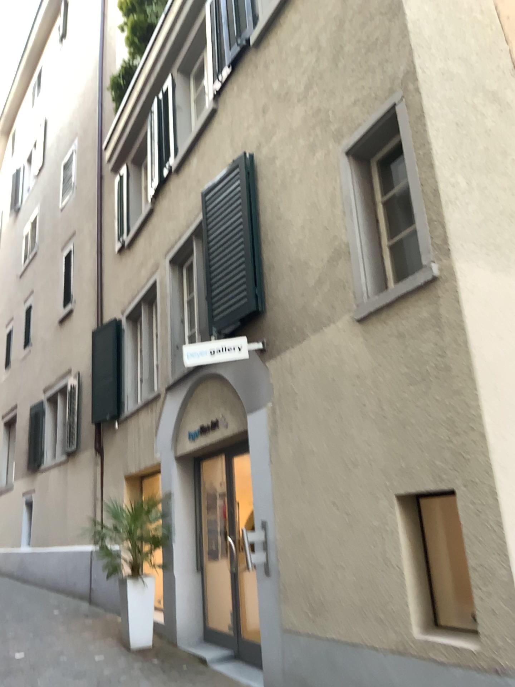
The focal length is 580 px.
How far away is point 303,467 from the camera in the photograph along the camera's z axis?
4.21 metres

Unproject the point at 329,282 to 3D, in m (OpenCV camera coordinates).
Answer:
(0.51, -0.43, 4.11)

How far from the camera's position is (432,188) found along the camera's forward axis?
3.27m

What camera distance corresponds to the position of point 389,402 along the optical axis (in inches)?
136

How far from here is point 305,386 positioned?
168 inches

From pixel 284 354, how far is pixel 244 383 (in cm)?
53

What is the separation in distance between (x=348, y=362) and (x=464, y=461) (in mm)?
1136

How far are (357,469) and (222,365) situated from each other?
1.73 m

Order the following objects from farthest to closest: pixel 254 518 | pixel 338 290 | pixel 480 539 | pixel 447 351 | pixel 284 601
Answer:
1. pixel 254 518
2. pixel 284 601
3. pixel 338 290
4. pixel 447 351
5. pixel 480 539

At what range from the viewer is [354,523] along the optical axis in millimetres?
3619

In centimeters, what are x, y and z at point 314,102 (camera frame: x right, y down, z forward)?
(43, -186, 449)

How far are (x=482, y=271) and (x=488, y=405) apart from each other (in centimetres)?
77

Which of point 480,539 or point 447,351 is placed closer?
point 480,539

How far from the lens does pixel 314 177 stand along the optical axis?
4414 millimetres

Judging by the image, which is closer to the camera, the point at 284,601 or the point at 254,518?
the point at 284,601

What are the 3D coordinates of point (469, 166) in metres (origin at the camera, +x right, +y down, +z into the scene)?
(1.27, -1.05, 3.47)

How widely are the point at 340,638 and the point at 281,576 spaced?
85 centimetres

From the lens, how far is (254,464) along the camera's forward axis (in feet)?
15.8

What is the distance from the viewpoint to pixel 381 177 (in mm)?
4203

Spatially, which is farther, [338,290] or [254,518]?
[254,518]

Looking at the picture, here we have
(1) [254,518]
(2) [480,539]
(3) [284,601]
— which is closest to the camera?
(2) [480,539]

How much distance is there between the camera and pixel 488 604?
8.79ft

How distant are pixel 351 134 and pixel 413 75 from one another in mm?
586
